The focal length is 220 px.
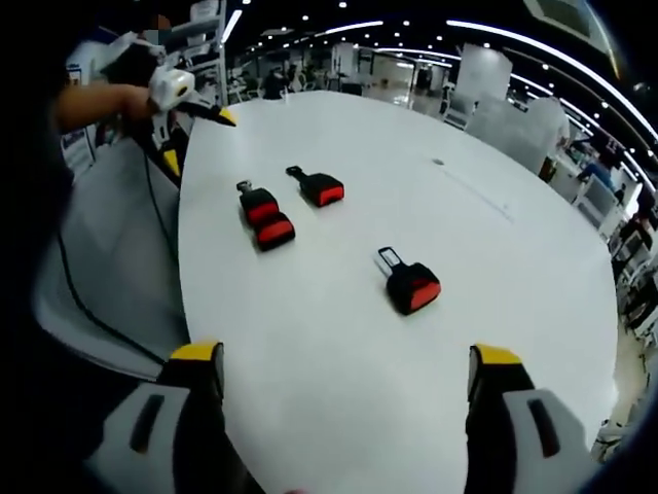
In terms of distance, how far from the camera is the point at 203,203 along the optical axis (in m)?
0.347

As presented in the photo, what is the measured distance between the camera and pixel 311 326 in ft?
0.685

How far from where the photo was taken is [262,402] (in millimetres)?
154

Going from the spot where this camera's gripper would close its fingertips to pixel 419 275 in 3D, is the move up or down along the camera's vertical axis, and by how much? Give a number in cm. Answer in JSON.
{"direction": "up", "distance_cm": 3.8}

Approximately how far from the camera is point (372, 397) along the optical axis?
0.531 ft

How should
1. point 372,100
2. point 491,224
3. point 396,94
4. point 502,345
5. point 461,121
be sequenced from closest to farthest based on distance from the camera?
point 502,345
point 491,224
point 372,100
point 461,121
point 396,94

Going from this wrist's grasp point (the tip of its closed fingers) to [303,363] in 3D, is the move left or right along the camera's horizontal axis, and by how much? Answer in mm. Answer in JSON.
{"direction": "left", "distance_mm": 34}

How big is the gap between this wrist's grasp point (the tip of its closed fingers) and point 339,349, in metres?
0.075

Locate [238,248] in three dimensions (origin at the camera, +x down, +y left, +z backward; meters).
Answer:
(-0.005, 0.133, -0.275)

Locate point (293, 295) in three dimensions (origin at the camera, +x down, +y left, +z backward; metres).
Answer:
(0.047, 0.046, -0.232)

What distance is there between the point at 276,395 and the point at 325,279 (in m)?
0.138

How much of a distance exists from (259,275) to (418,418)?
23.1cm

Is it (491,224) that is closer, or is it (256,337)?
(256,337)

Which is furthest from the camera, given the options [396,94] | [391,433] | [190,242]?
[396,94]

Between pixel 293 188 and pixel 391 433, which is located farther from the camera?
pixel 293 188

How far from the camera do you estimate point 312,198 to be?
1.116ft

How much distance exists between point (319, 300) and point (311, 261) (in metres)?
0.053

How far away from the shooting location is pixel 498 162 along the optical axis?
60.2 cm

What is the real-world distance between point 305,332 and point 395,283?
10.3cm

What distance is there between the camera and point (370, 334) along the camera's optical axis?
0.204m

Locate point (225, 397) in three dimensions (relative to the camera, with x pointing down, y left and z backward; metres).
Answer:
(0.136, 0.103, -0.152)

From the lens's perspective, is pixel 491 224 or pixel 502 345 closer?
pixel 502 345

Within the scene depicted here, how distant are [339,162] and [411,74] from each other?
5.314m

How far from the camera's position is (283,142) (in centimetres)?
54.3

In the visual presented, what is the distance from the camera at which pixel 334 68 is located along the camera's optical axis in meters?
3.784

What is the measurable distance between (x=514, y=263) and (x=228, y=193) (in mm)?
520

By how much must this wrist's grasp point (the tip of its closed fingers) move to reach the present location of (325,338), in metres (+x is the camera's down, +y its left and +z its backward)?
(0.021, 0.014, -0.076)
